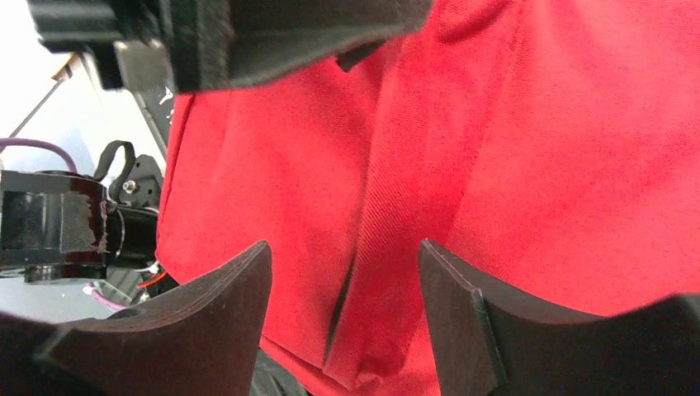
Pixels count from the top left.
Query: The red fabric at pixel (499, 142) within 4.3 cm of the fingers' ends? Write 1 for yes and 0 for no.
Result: 0
